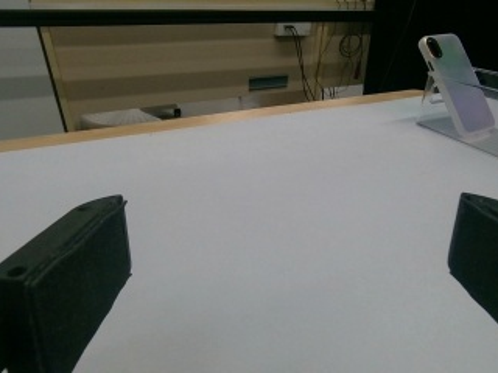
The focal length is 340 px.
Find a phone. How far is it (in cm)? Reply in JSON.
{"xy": [441, 47], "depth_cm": 45.6}
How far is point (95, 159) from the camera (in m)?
0.362
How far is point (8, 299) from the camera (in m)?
0.056
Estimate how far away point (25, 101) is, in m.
1.203
